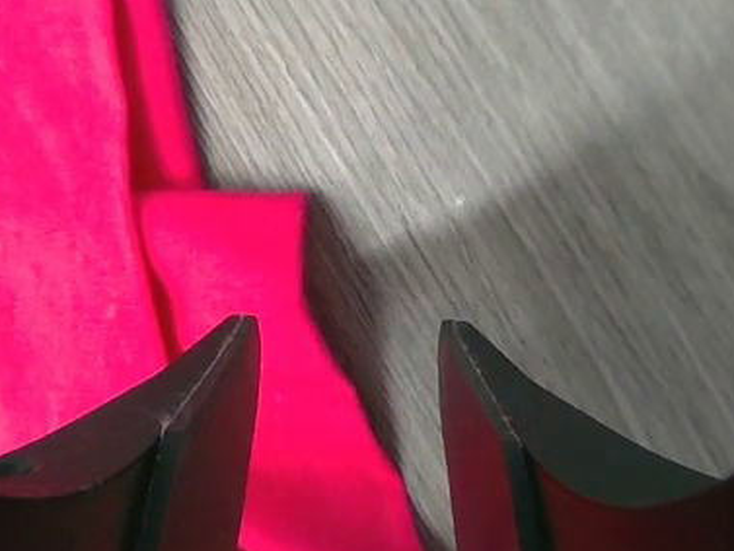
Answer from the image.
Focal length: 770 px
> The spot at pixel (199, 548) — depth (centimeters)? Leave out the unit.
9.8
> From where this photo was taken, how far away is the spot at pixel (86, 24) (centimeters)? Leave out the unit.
17.8
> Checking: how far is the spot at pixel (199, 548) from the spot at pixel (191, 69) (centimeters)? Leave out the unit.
12.3
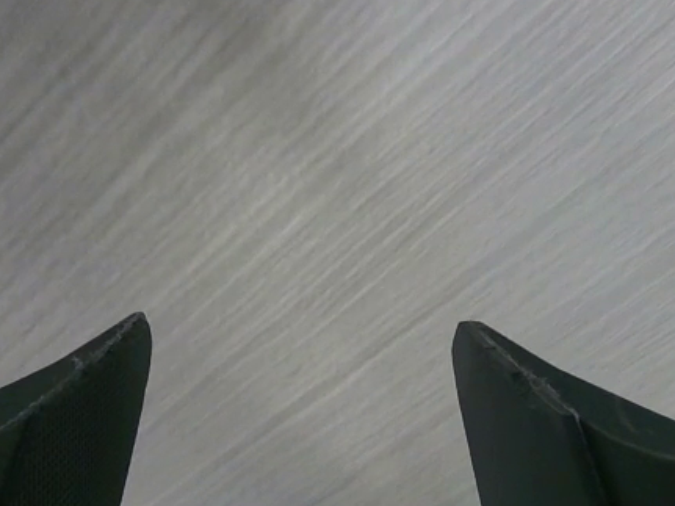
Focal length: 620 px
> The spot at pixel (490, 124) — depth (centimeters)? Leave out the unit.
26.3
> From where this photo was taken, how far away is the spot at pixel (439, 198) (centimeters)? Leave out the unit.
27.9
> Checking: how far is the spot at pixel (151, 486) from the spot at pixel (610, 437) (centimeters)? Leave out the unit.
34.0
